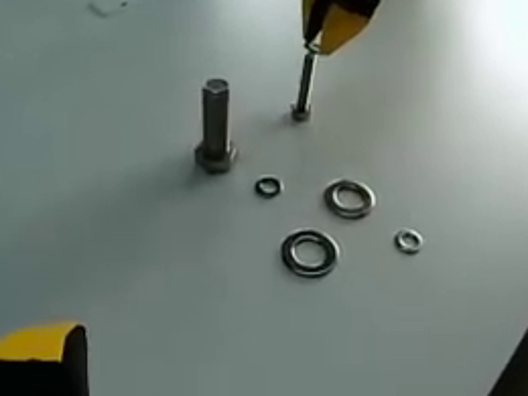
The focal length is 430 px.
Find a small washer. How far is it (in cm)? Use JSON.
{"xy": [305, 236], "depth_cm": 27.5}
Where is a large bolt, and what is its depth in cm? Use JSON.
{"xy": [216, 151], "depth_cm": 30.5}
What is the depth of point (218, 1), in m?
0.577
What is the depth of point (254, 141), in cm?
34.6
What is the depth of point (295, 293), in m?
0.241
